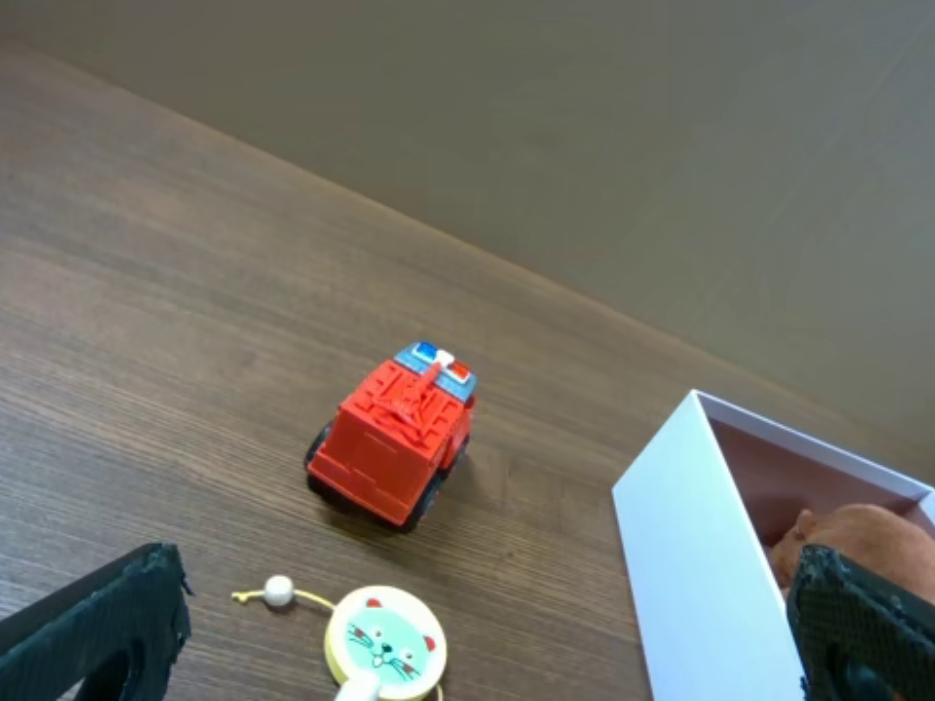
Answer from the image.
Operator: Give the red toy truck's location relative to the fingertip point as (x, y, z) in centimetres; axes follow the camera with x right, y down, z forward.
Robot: (-4.3, 0.7, 17.5)
